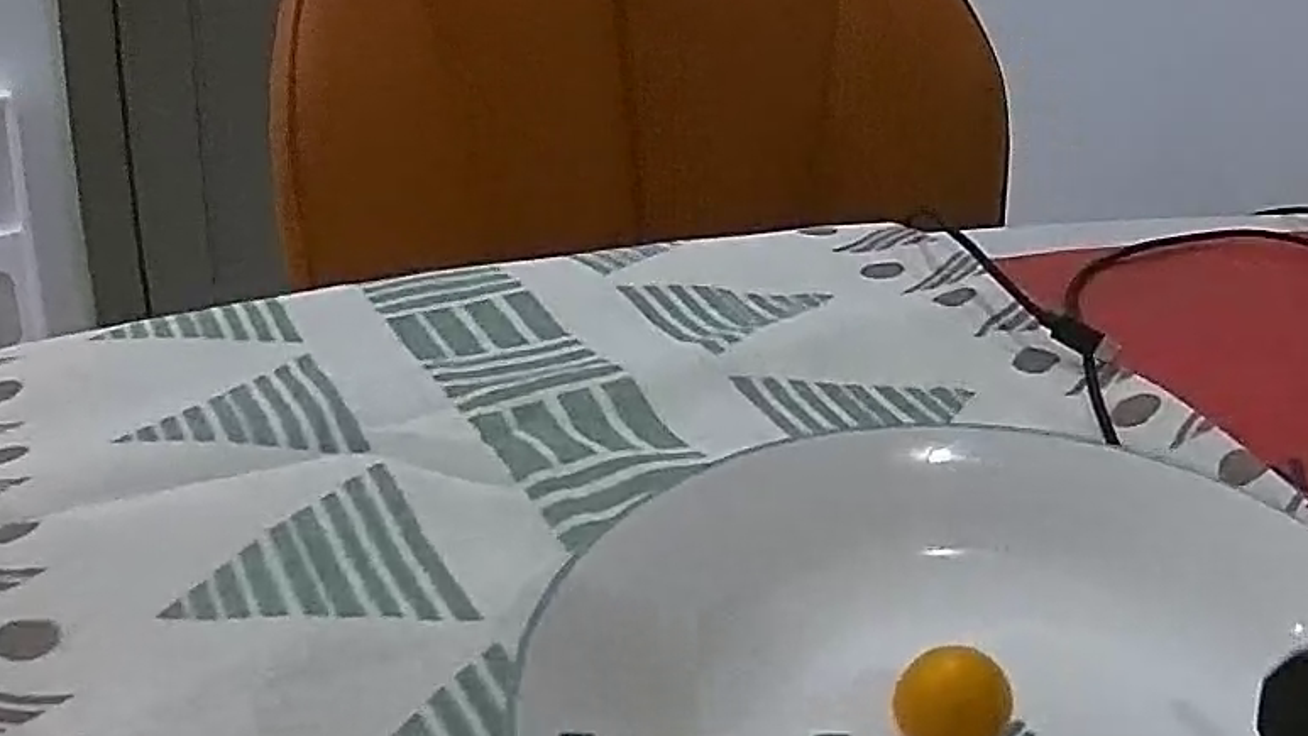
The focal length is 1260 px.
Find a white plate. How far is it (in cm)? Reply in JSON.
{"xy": [757, 608], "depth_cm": 27.9}
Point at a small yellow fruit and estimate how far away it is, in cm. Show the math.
Position in the image: (955, 699)
Endpoints: (899, 729), (1005, 676)
Apparent span = √((1005 - 899)² + (729 - 676)²) = 119 px
True span ≈ 2.5 cm
Distance = focal length × true span / apparent span = 1260 × 2.5 / 119 = 26.5 cm
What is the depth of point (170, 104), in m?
1.447
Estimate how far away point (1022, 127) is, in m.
1.211
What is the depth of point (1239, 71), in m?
0.948
